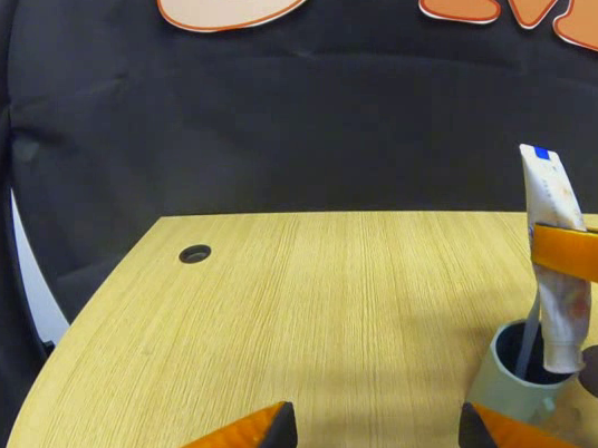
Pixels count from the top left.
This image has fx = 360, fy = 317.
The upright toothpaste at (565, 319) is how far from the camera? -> approximately 16.2 centimetres
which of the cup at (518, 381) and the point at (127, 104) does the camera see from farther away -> the point at (127, 104)
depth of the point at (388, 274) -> approximately 46.5 centimetres
